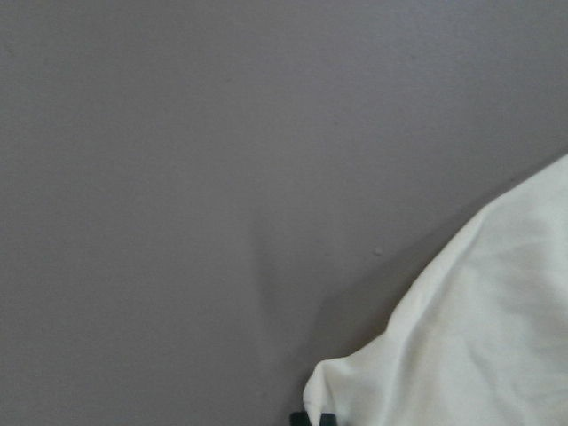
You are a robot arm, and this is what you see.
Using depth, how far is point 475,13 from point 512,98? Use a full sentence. The distance from point 475,13 to point 512,98 is 4.2 cm.
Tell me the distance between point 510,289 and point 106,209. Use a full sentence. The real-world distance between point 510,289 and point 106,209 is approximately 16.5 cm.
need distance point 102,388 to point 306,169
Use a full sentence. The distance separating point 102,388 and point 306,169 is roughly 11.3 cm.
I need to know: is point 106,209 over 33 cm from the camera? no
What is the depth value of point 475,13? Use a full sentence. Seen from the camera, point 475,13 lies at a depth of 18.5 cm.
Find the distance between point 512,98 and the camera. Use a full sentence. The distance from the camera to point 512,98 is 18.3 cm.
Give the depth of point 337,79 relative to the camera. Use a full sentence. Along the camera's viewing axis, point 337,79 is 17.4 cm out.
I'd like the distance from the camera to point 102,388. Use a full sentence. Along the camera's viewing axis, point 102,388 is 15.0 cm out.
